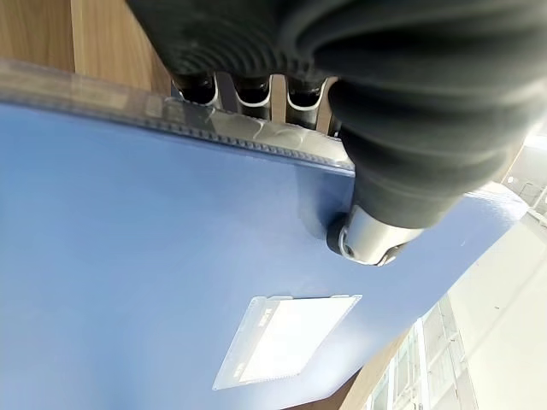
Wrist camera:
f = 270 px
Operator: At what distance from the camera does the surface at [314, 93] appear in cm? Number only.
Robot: 14.0
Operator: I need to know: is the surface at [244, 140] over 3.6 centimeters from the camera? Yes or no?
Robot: Yes.
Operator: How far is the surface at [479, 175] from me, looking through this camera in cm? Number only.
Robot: 5.9
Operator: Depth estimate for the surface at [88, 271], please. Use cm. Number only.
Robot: 10.1
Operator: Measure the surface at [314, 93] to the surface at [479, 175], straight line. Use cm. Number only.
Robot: 10.2
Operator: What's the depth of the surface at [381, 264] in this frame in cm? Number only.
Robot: 10.4
